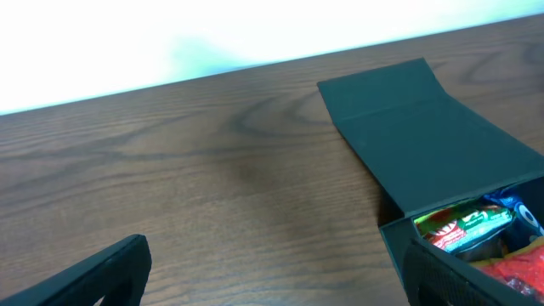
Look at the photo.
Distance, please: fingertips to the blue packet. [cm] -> 38.6 cm.
